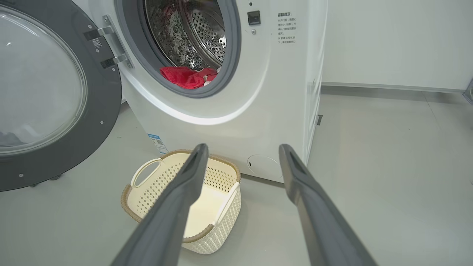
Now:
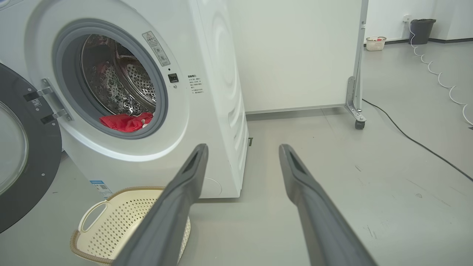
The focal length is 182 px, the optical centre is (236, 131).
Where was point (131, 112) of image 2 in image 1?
[193, 67]
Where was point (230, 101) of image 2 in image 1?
[316, 63]
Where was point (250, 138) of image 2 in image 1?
[320, 115]
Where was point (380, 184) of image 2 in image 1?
out of view
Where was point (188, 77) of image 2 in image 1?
[278, 15]
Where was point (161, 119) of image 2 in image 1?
[227, 77]
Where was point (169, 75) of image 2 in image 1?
[249, 14]
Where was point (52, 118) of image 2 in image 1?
[113, 63]
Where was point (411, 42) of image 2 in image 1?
out of view
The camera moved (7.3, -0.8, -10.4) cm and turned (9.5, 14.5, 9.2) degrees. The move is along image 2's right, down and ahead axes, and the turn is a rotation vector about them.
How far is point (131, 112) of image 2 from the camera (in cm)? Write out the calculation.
Match in image 1: (193, 67)
Lens distortion: small
With the camera's turn undone = (193, 67) rotated by (-9.5, -14.5, -9.2) degrees = (135, 106)
Disparity in y = 106 - 112 = -6 px, too small to triangulate
Estimated depth ~ 64.8 cm
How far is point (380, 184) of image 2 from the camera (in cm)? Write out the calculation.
Match in image 1: out of view, so can't triangulate
Estimated depth ~ 58.8 cm
